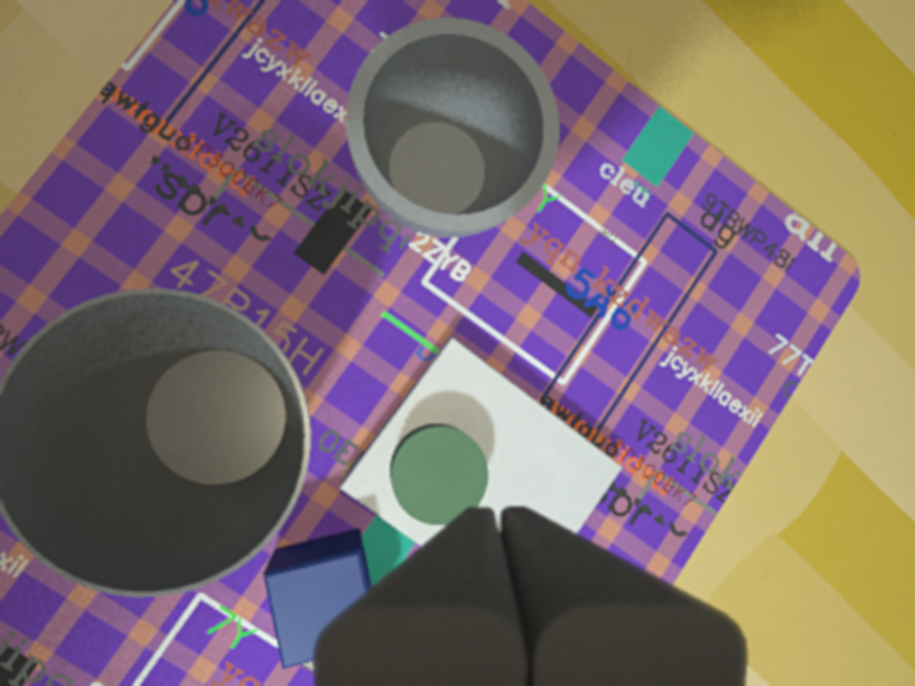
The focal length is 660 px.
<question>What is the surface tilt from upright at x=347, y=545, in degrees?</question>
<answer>1</answer>
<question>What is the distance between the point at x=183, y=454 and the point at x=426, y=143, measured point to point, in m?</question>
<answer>0.135</answer>
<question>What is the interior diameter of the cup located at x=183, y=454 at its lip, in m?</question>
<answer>0.069</answer>
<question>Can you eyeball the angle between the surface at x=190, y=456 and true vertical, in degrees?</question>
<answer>90</answer>
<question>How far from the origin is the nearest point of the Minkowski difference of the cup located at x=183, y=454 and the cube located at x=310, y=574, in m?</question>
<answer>0.019</answer>
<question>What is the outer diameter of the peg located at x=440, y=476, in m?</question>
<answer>0.031</answer>
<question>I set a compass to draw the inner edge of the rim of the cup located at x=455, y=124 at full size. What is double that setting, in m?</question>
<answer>0.053</answer>
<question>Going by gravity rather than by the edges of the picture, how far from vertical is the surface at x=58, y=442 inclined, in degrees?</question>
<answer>9</answer>
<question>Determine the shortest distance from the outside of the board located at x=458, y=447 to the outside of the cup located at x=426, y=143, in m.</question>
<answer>0.034</answer>
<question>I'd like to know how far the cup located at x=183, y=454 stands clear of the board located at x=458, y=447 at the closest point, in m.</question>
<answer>0.021</answer>
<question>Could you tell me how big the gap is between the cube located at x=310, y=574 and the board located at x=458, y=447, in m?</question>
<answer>0.009</answer>
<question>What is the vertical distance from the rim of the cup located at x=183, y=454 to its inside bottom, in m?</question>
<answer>0.068</answer>
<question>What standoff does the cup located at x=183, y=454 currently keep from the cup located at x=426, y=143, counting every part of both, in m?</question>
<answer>0.050</answer>
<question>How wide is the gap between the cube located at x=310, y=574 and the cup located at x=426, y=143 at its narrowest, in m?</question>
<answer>0.099</answer>
